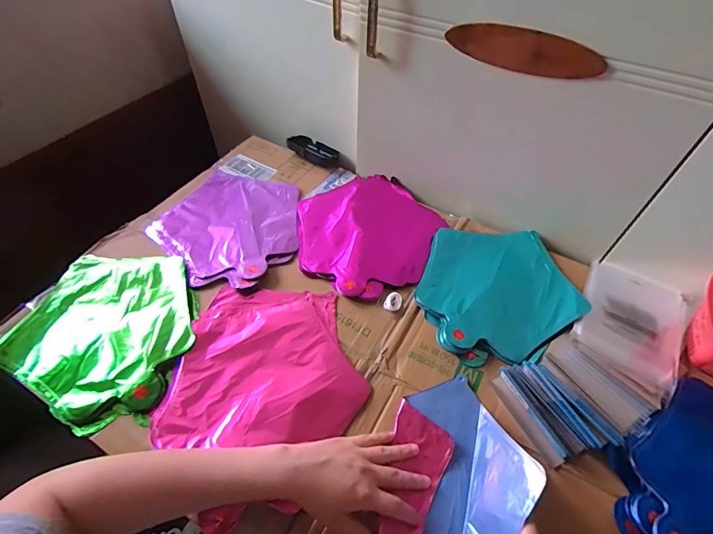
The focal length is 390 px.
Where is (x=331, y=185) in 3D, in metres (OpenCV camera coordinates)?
(-0.048, -0.157, 0.750)

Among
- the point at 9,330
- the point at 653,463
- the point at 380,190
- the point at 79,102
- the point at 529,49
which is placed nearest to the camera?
the point at 653,463

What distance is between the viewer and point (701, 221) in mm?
556

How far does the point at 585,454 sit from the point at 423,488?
0.199 metres

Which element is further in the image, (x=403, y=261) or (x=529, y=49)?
(x=403, y=261)

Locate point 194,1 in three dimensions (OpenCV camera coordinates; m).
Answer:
(-0.364, -0.597, 0.880)

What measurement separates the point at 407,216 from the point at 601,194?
0.309 m

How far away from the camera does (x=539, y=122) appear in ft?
2.016

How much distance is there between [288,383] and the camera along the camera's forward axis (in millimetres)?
489

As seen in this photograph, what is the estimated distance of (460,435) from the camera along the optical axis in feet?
1.524

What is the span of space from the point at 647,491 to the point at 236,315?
534mm

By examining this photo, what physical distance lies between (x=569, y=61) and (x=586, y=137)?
0.170 m

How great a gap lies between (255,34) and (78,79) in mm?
454

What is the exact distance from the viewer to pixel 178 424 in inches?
17.87

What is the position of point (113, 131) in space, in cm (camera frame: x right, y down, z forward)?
(-57.9, -32.3, 93.1)

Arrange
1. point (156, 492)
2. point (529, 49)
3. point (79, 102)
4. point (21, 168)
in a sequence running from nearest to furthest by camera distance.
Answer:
point (156, 492)
point (529, 49)
point (21, 168)
point (79, 102)

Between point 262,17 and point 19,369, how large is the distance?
92.9 cm

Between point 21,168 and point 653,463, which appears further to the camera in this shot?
point 21,168

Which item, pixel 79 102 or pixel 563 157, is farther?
pixel 79 102

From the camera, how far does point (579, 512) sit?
16.52 inches

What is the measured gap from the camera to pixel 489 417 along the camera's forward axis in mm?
469

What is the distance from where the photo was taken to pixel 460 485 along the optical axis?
17.04 inches

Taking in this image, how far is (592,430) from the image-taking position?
1.465 feet
